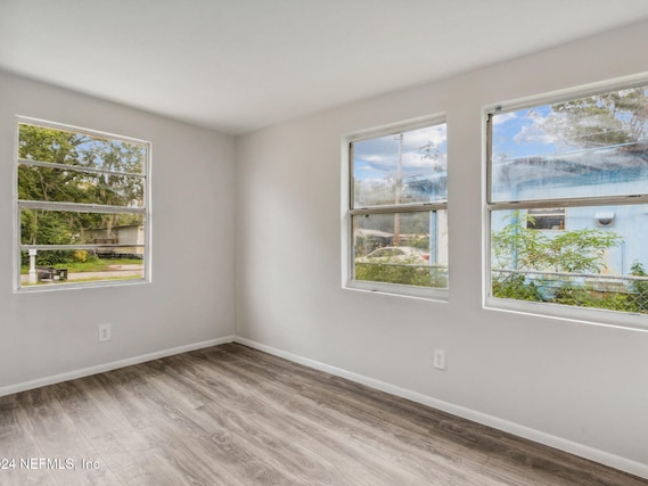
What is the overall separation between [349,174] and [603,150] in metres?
1.90

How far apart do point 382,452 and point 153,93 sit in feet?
10.5

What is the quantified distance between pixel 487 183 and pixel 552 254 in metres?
0.62

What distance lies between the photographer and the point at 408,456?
2058mm

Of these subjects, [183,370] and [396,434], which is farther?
[183,370]

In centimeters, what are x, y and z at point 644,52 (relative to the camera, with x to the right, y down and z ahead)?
(172, -102, 189)

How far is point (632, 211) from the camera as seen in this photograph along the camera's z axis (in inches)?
77.9

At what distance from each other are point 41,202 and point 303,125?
231cm

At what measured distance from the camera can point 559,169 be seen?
7.29ft

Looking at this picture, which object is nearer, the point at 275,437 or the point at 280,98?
the point at 275,437

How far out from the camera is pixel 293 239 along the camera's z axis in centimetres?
369

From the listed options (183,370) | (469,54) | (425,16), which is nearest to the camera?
(425,16)

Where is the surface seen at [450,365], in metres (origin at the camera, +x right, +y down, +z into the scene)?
(0.91, 0.88, 2.57)

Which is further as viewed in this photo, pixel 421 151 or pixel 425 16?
pixel 421 151

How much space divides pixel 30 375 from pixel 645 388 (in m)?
4.17

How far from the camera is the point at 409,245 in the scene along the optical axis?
9.76ft

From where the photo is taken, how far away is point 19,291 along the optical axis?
2932 millimetres

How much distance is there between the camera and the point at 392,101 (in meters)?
2.94

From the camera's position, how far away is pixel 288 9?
6.32 ft

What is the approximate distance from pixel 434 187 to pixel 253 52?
1.60m

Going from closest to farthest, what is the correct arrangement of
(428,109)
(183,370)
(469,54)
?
1. (469,54)
2. (428,109)
3. (183,370)

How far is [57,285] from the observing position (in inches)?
125

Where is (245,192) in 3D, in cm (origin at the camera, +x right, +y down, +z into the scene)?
(-90, -58, 424)
